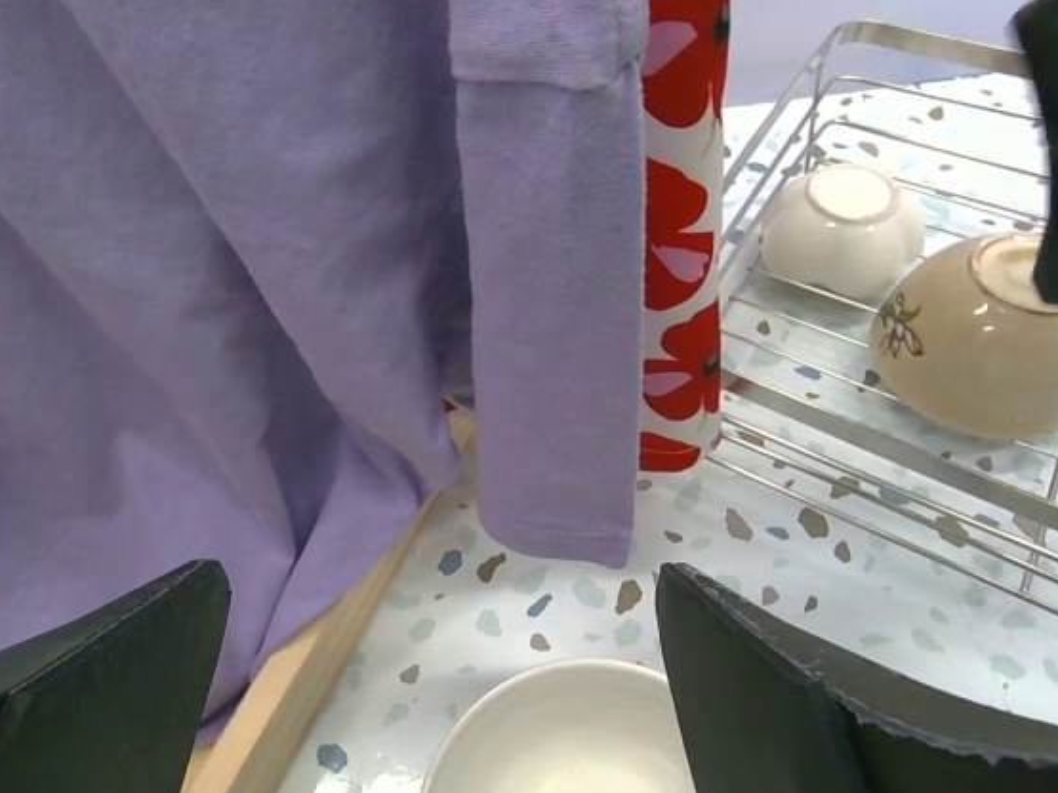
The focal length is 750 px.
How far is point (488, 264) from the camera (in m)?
0.189
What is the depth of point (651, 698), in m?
0.256
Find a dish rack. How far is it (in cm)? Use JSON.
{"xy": [874, 487], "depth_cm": 41.0}
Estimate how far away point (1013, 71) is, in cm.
43.8
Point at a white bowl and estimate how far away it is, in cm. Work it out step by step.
Position in the image: (843, 233)
Endpoints: (828, 289), (863, 168)
Size in pixels = sqrt((863 - 828)^2 + (289 - 168)^2) = 126 px
True size ≈ 7.7 cm
Depth = focal length * true size / size in pixels = 750 * 7.7 / 126 = 45.8 cm
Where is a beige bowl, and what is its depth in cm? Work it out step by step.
Position in the image: (971, 347)
Endpoints: (974, 239), (974, 435)
Size in pixels = 435 - 239 = 196 px
True size ≈ 10.1 cm
Depth = focal length * true size / size in pixels = 750 * 10.1 / 196 = 38.6 cm
